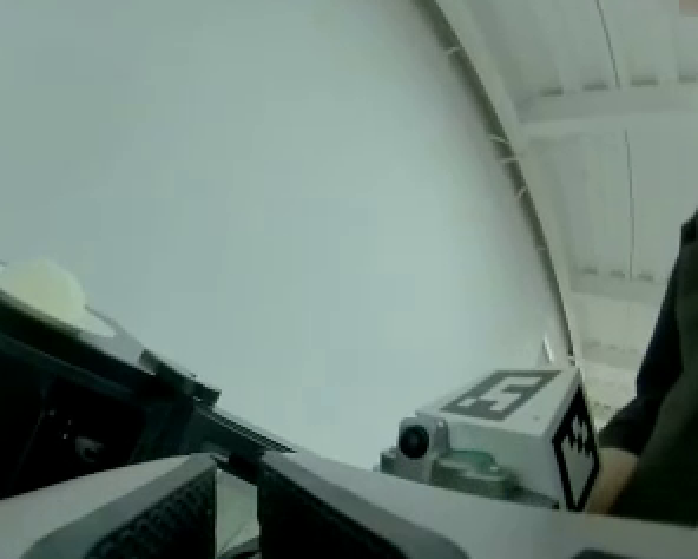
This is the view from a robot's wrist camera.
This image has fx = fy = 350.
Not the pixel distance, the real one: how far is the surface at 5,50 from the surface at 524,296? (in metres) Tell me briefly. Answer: 3.02 m or so.
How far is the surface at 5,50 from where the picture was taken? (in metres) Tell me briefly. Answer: Roughly 0.40 m from the viewpoint.
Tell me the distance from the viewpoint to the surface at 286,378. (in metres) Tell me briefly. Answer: Depth: 1.04 m.
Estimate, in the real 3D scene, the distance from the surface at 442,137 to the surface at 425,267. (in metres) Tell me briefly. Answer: That's roughly 0.58 m.
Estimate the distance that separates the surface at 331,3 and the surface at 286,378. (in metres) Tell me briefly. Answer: ~1.22 m
